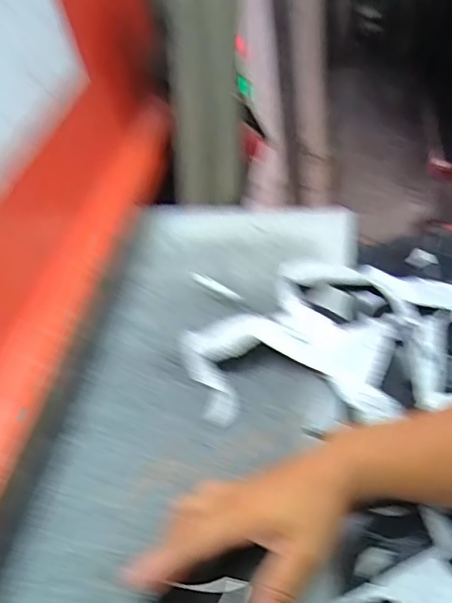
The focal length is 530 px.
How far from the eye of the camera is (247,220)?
2.317 ft

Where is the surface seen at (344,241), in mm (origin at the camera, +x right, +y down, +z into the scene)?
(144, -63, 655)

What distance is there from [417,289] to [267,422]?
0.246 meters

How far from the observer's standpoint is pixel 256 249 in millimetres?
671

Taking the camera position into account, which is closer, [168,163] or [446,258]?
[446,258]

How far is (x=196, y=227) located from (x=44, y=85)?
0.724 ft

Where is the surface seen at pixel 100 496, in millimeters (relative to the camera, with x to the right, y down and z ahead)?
(-100, 158, 421)

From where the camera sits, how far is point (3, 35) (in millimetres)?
497

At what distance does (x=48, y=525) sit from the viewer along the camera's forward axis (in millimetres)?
408

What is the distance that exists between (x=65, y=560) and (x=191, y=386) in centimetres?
18.4

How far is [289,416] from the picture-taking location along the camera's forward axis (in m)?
0.456

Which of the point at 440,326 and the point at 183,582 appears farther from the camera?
the point at 440,326

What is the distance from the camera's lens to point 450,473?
0.323m

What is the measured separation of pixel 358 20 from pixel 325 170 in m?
0.417

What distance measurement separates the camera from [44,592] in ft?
1.200

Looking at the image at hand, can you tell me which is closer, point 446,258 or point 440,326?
point 440,326

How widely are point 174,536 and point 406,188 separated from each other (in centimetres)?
200.6

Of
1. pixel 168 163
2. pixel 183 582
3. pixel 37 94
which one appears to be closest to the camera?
pixel 183 582

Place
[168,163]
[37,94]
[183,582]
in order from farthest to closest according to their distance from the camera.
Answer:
1. [168,163]
2. [37,94]
3. [183,582]

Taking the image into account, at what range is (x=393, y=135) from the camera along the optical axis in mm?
1961

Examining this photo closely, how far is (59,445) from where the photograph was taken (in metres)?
0.466

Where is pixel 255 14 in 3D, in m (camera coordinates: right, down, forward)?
(0.100, -0.678, 1.587)

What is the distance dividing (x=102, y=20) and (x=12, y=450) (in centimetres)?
47.8
